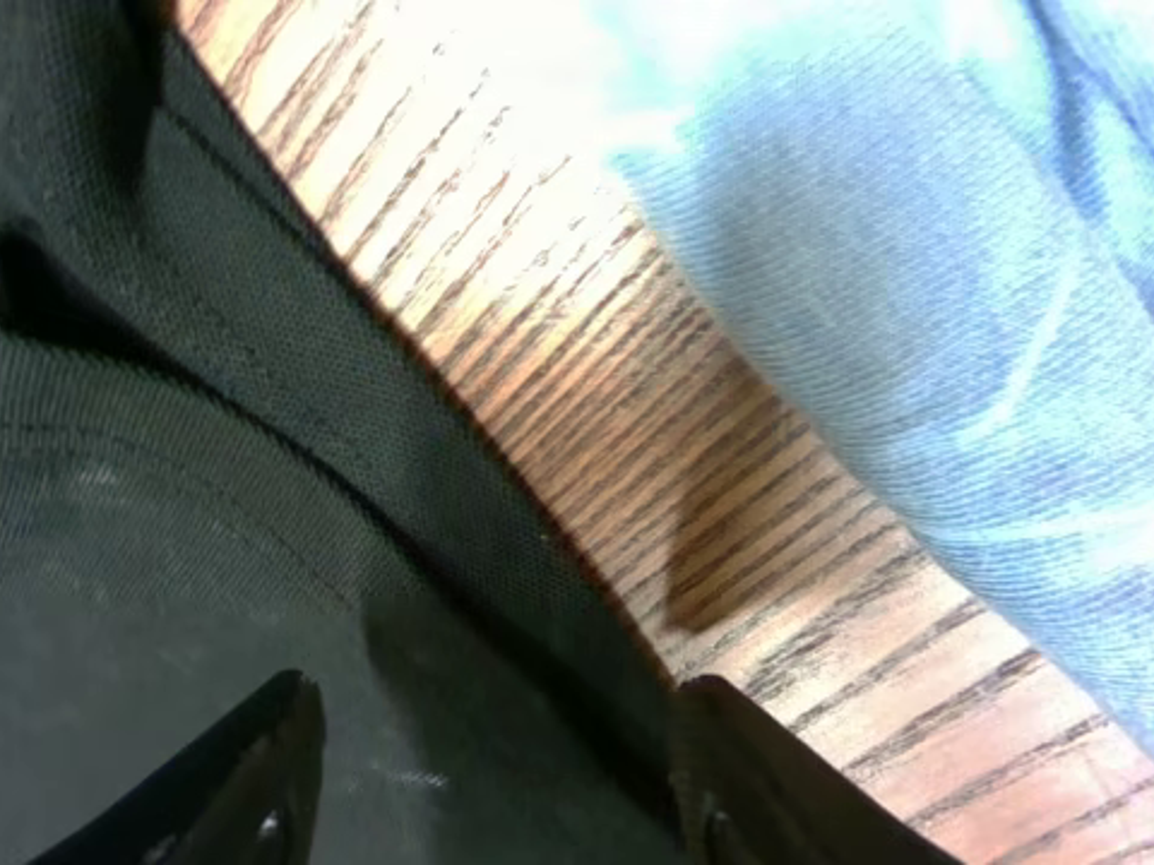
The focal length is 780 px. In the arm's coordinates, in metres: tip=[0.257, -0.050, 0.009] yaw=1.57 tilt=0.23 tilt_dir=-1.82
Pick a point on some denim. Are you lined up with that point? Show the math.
Denim: at (948, 181)
Going straight down, the gripper lands at: (522, 630)
Error right in the picture ≈ 0.038 m
Error up in the picture ≈ 0.063 m
Picture right, in the arm's axes = (cos(yaw), sin(yaw)) = (cos(1.57), sin(1.57)) = (0.001, 1.000)
Picture up, in the arm's axes = (-sin(yaw), cos(yaw)) = (-1.000, 0.001)
Move = error right × picture right + error up × picture up = 0.038 × (0.001, 1.000) + 0.063 × (-1.000, 0.001) = (-0.063, 0.038) m
Target = tip + move = (0.257, -0.050) + (-0.063, 0.038) = (0.194, -0.012) m
Length of the move = √((-0.063)² + 0.038²) = 0.074 m
Lined up (within 0.02 m)? 0.074 ≥ 0.02, so no
